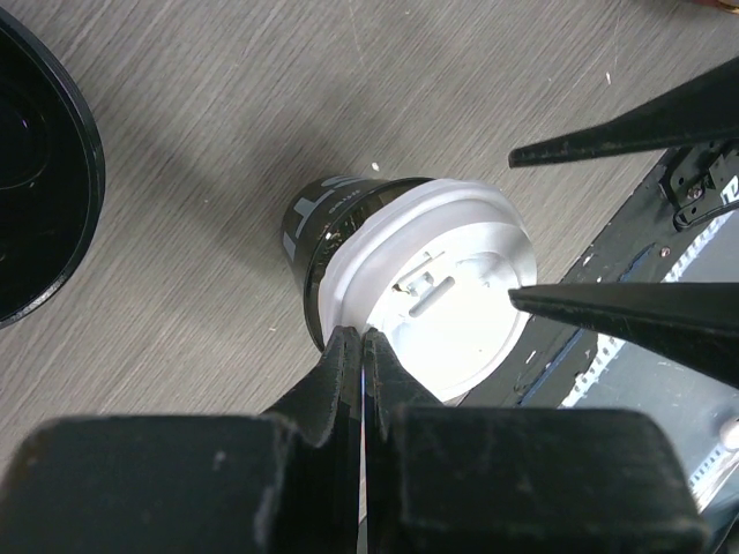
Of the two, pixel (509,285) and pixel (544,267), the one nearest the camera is pixel (509,285).
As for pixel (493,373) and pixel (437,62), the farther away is pixel (493,373).
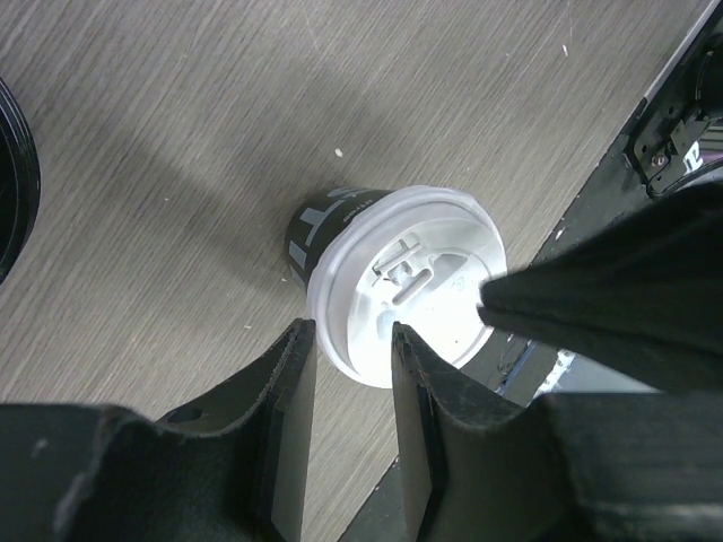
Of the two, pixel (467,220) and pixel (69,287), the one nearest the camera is pixel (467,220).
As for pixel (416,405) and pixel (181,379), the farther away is pixel (181,379).
